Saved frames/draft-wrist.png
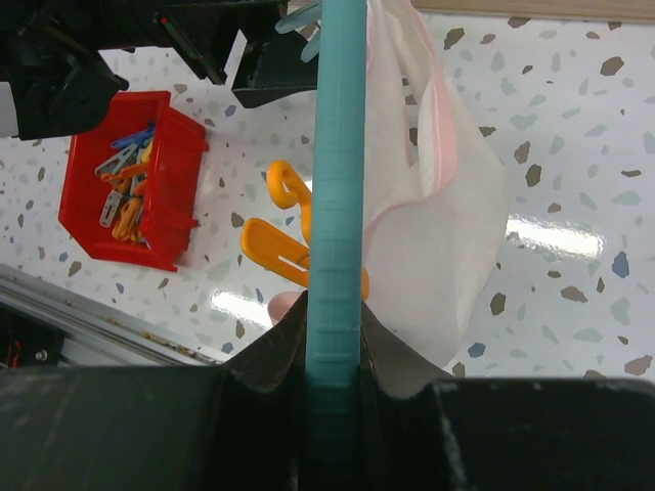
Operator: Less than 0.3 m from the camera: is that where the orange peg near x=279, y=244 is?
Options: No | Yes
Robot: Yes
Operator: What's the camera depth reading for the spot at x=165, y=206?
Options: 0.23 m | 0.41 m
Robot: 0.41 m
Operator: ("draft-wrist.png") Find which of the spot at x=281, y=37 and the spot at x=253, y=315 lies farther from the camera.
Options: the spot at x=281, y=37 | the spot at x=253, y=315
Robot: the spot at x=253, y=315
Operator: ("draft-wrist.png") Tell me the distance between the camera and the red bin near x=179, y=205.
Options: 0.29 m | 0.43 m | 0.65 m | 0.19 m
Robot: 0.43 m
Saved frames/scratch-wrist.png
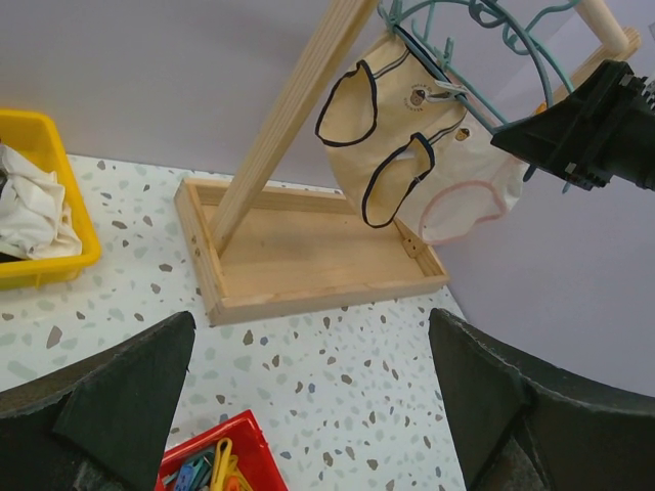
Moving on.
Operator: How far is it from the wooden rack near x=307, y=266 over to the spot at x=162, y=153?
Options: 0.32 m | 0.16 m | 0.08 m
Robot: 0.32 m
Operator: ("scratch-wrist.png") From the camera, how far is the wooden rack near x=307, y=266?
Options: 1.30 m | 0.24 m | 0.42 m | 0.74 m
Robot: 0.74 m
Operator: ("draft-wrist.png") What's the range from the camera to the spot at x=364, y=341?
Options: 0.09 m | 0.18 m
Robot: 0.09 m
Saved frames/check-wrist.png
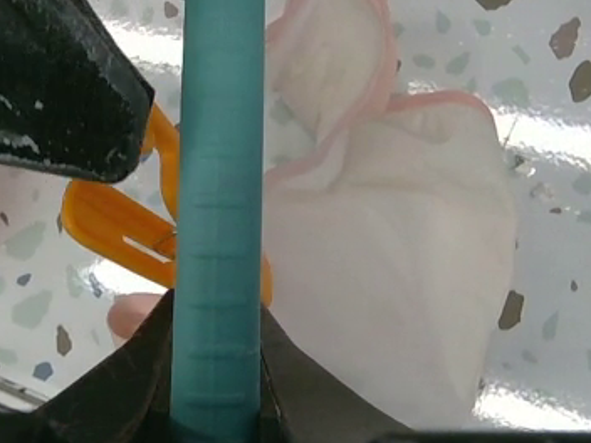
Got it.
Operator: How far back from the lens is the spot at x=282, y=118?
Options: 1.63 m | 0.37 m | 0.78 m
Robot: 0.37 m
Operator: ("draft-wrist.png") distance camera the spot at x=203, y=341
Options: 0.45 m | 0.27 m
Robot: 0.45 m
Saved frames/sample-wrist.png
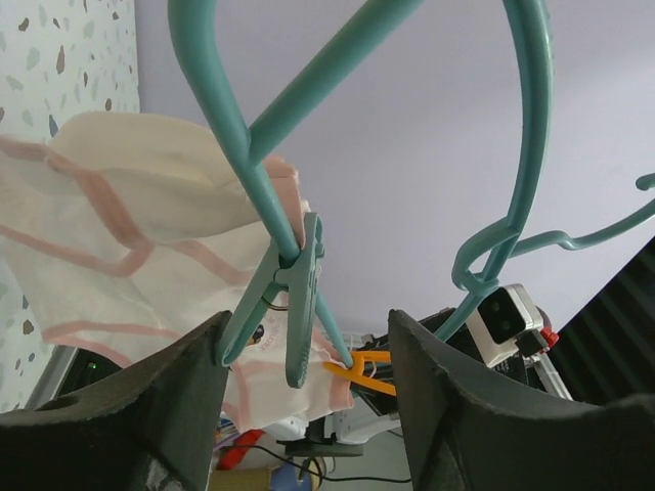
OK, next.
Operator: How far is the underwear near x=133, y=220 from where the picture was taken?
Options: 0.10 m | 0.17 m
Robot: 0.17 m
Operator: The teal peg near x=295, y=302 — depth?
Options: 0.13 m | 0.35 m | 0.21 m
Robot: 0.13 m
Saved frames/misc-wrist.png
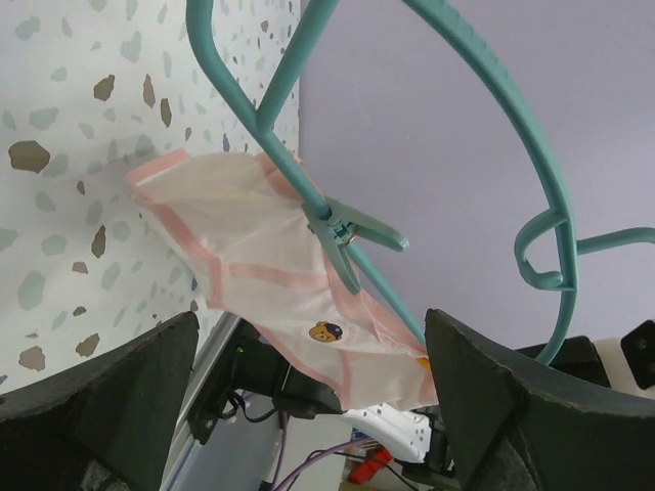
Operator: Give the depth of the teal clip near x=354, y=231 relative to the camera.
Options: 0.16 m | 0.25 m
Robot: 0.16 m
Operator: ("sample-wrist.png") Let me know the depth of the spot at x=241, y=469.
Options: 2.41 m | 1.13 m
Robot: 2.41 m
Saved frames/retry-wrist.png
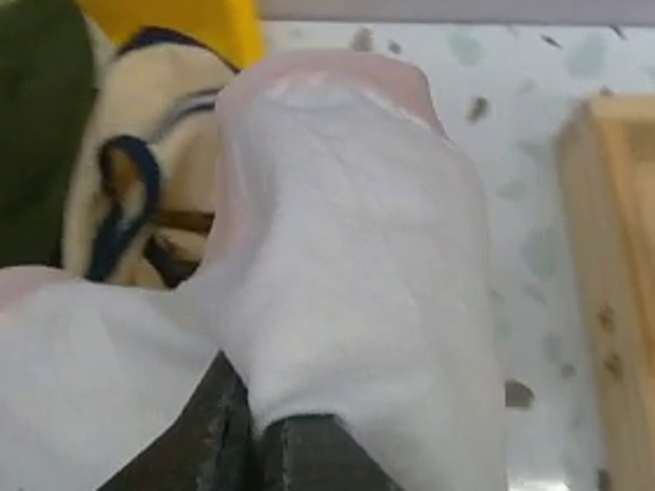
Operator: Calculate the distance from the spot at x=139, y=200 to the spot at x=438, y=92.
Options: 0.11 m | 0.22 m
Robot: 0.22 m
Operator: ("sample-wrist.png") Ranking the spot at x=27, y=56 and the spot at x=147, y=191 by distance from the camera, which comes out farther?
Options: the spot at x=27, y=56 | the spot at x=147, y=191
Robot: the spot at x=27, y=56
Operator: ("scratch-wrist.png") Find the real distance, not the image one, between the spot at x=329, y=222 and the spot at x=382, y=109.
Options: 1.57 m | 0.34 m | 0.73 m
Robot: 0.34 m
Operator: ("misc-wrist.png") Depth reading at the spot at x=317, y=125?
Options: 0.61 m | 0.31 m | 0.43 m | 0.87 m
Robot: 0.61 m
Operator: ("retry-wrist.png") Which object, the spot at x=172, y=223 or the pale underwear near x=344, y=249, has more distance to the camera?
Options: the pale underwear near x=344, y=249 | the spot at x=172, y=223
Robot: the spot at x=172, y=223
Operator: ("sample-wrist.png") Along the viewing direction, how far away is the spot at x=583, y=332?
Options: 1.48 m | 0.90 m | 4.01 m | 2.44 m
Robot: 2.44 m
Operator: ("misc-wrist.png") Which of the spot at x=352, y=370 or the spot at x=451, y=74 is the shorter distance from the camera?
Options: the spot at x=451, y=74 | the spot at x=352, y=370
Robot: the spot at x=352, y=370
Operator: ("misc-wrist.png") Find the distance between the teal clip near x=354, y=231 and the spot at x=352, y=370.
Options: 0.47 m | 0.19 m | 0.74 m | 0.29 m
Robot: 0.19 m
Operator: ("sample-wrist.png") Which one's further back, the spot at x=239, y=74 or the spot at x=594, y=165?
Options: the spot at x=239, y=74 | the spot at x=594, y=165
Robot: the spot at x=594, y=165
